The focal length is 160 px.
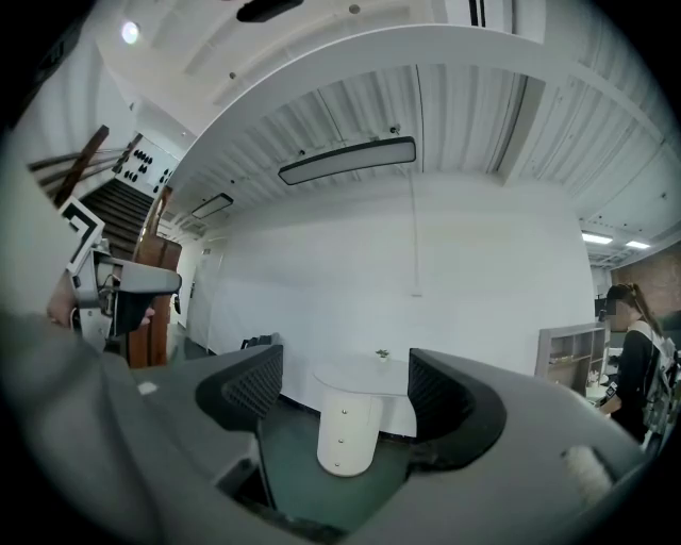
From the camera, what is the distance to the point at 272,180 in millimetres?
1749

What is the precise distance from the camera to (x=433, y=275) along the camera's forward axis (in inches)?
46.19

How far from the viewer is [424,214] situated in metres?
1.321

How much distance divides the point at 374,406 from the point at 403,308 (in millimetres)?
723

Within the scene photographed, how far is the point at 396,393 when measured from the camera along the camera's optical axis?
24.66 inches

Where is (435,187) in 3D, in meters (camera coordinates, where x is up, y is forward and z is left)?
(0.803, 1.335, -0.893)

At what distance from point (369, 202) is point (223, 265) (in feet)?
7.821

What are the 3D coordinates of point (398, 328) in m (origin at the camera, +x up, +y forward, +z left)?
(-0.451, 1.169, -0.424)

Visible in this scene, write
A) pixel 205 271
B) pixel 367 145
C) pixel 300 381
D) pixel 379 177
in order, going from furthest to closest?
pixel 205 271
pixel 379 177
pixel 300 381
pixel 367 145

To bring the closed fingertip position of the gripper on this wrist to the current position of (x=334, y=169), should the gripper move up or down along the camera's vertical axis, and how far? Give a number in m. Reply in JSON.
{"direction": "up", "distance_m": 0.856}

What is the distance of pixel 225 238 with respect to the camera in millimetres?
2436

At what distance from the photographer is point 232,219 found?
2513 millimetres

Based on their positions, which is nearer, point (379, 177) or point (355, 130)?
point (355, 130)

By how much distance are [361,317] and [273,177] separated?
1.861 meters

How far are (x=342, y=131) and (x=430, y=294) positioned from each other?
1.514 metres

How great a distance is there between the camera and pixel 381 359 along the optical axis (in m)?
1.054

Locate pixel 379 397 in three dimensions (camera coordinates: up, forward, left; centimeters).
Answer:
(-70.1, 73.7, -19.5)

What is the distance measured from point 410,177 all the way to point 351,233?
0.868 m

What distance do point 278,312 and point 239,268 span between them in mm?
1001

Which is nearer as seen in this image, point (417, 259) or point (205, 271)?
point (417, 259)

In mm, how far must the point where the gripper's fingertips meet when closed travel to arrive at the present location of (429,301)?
1241

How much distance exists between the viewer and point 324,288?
148.6 centimetres

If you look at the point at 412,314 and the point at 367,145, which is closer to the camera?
the point at 367,145

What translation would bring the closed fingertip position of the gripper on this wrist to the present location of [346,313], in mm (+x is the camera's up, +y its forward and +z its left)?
(-319, 1244, -28)

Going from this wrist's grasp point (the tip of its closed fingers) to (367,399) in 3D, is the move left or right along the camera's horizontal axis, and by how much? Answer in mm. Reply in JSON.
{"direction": "right", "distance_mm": 129}

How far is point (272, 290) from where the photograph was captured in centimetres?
171.0

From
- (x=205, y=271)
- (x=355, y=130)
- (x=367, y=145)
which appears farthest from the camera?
(x=205, y=271)
